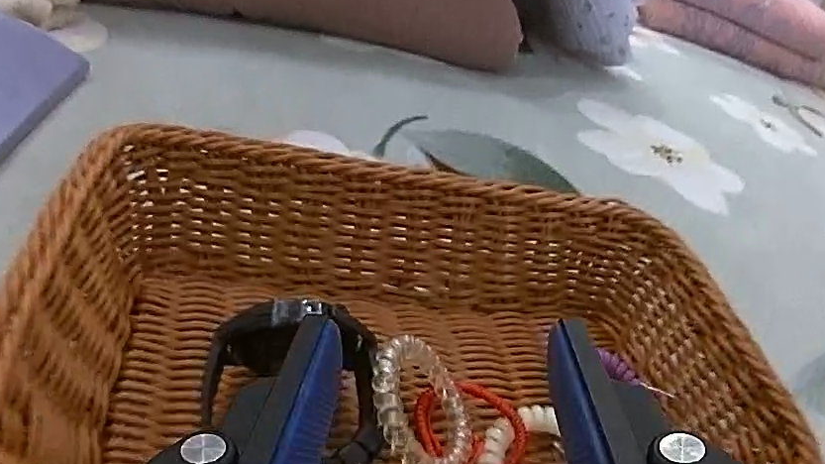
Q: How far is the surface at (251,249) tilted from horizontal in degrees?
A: 67°
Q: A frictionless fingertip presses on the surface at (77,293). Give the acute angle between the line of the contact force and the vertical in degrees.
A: 74°
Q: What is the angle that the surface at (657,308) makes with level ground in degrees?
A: 71°
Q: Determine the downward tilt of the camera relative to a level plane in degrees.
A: 34°
